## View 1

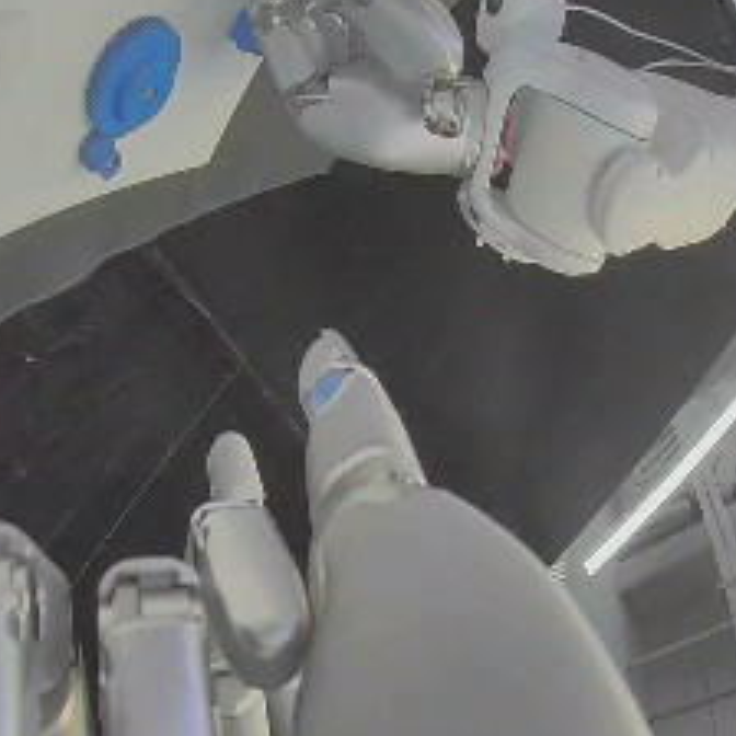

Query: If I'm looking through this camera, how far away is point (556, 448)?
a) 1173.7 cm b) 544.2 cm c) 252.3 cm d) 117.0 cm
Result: d
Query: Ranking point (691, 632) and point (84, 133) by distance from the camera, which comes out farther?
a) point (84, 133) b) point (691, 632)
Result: b
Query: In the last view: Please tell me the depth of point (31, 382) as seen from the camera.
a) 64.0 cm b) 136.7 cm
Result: a
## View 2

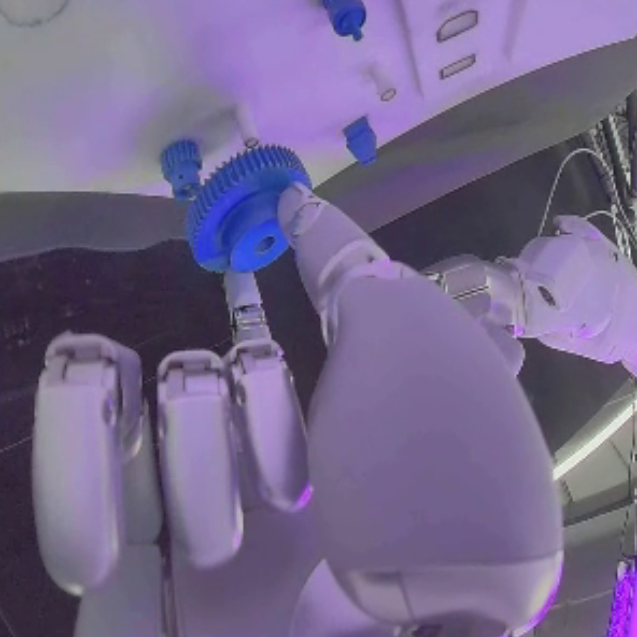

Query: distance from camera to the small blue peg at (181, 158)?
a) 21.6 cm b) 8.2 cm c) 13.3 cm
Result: c
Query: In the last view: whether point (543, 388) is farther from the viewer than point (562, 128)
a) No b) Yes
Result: b
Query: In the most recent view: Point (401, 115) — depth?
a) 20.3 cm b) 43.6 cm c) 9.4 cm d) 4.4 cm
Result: a
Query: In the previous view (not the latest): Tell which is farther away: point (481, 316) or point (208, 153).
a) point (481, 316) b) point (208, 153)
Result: a
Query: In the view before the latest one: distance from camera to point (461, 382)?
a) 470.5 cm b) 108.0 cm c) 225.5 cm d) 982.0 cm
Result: b
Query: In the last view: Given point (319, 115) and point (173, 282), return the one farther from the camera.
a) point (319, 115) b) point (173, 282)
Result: b
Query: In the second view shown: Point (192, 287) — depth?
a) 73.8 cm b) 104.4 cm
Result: a
